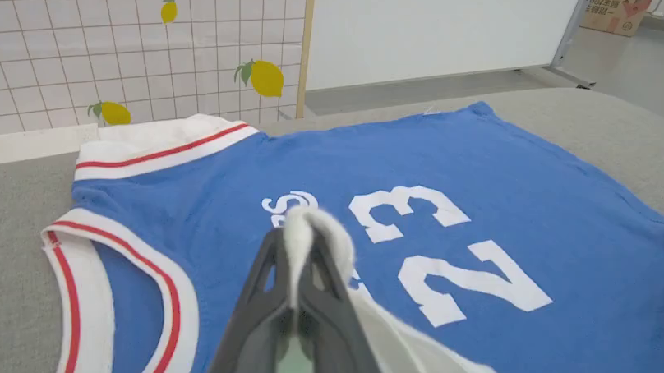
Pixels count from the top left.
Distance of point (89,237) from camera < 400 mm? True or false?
True
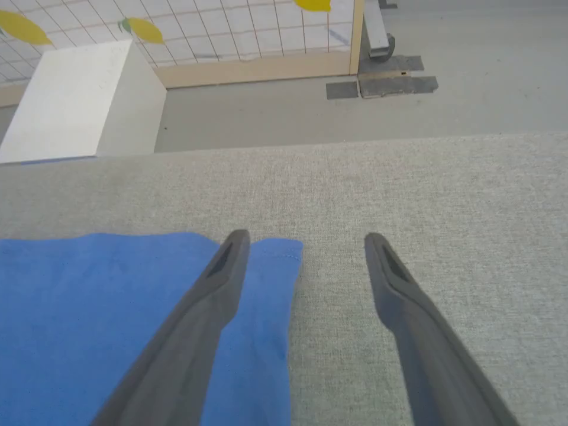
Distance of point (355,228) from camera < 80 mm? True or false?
False
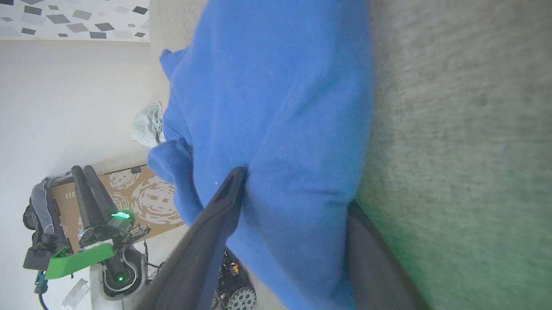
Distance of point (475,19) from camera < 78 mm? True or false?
True
